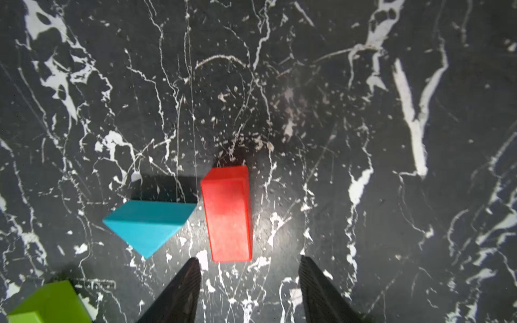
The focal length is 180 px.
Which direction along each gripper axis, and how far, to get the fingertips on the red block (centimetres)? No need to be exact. 2 to the left, then 1 up, then 3 forward
